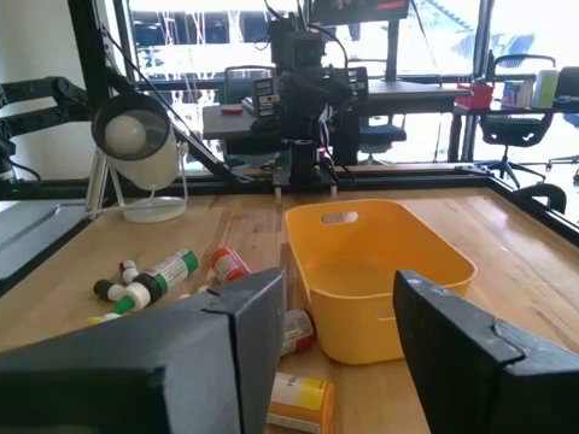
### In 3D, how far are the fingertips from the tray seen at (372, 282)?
Something like 0.356 m.

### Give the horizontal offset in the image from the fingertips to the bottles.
Probably 0.175 m to the left.

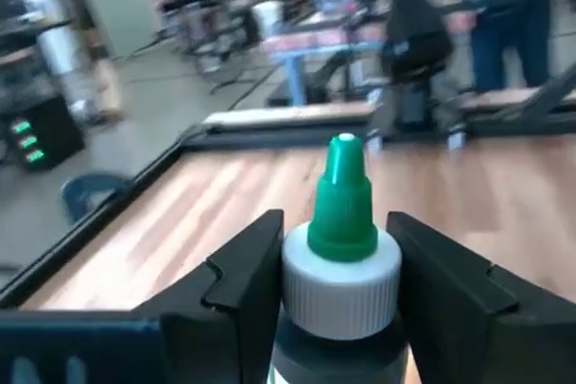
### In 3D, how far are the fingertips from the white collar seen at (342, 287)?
Something like 0.031 m.

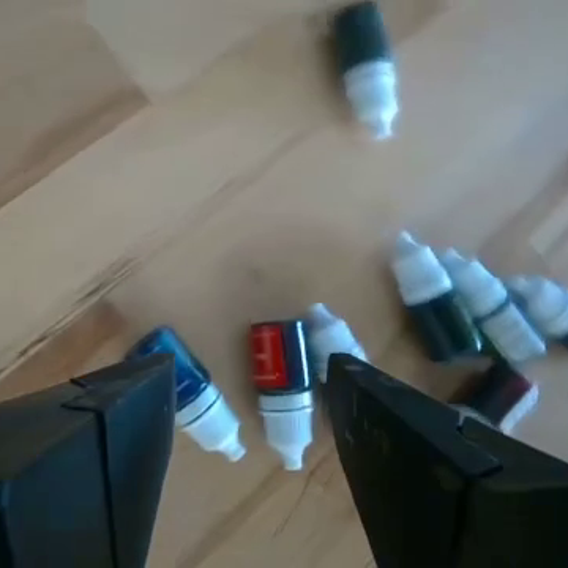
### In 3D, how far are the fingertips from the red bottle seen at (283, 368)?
Something like 0.059 m.

